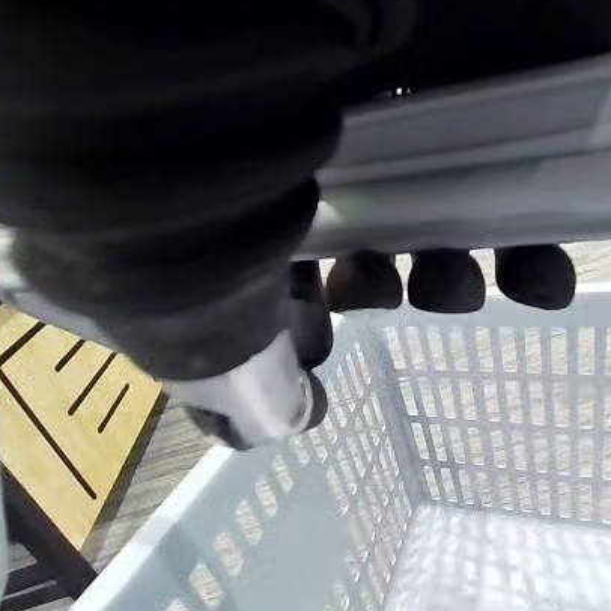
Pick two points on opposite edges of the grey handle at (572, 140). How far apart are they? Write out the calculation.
Actual span ≈ 2.9 cm
Endpoints: (567, 67), (581, 240)
Span in the image = √((581 - 567)² + (240 - 67)²) = 174 px
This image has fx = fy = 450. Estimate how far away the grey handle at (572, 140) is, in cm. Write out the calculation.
Distance from the camera = focal length · actual span / span in the image = 450 · 2.9 / 174 = 7.5 cm
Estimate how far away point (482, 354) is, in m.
0.30
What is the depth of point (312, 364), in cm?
9.8
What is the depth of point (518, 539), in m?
0.32
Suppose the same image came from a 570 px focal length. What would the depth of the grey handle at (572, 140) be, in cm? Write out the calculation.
Distance from the camera = focal length · actual span / span in the image = 570 · 2.9 / 174 = 9.5 cm
